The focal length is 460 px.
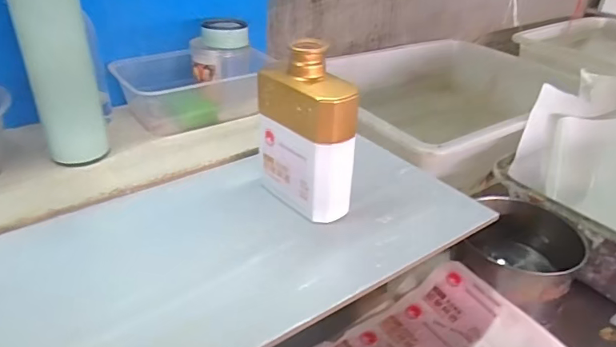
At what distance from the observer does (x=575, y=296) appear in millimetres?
547

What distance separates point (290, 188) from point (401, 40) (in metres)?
0.626

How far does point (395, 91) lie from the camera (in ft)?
3.310

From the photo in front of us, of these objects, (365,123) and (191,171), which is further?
(365,123)

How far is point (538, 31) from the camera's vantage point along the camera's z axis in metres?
1.101

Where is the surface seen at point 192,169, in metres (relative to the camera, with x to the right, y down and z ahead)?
(-0.133, -0.004, 0.533)

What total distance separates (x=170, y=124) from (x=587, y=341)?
21.78 inches

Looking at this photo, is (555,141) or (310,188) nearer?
(310,188)

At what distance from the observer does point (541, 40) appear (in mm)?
1102

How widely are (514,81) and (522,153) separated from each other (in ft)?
1.316

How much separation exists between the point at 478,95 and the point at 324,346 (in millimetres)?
730

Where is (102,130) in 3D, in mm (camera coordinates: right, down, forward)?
(-232, -48, 523)

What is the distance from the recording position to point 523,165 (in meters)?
0.647

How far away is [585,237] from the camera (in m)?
0.527

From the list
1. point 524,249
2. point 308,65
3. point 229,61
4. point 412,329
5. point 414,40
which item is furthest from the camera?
point 414,40

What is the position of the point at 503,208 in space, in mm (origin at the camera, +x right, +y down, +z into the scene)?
(240, 43, 571)

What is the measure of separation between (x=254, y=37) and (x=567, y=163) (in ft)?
1.663

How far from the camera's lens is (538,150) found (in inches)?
26.40

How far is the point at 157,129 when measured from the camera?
1.960 ft

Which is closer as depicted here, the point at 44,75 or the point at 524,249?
the point at 44,75

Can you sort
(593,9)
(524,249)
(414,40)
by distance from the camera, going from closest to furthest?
(524,249)
(414,40)
(593,9)

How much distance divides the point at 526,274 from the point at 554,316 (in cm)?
6.5

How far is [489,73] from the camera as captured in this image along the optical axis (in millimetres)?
988
